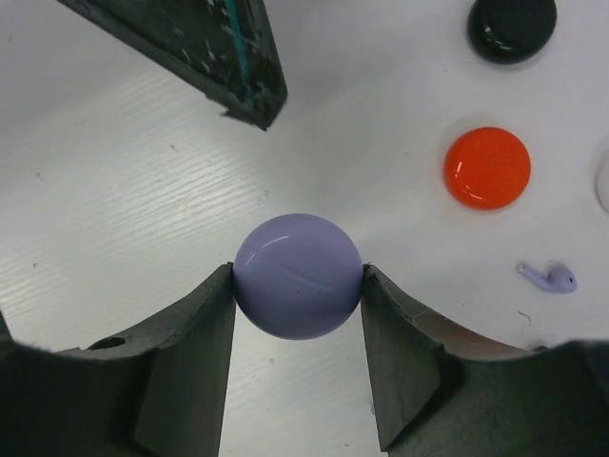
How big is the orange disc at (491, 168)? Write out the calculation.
Physical size ≈ 4.8 cm
Opposite edges: (443, 168), (530, 168)
Size in pixels = 530 - 443 = 87 px
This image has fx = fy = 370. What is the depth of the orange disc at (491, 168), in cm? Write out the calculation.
Depth = focal length × physical size / size in pixels = 370 × 4.8 / 87 = 20.4 cm
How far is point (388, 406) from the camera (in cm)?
10.2
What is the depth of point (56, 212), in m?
0.24
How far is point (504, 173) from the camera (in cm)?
21.1
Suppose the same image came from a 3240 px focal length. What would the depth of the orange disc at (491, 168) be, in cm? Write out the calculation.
Depth = focal length × physical size / size in pixels = 3240 × 4.8 / 87 = 178.8 cm
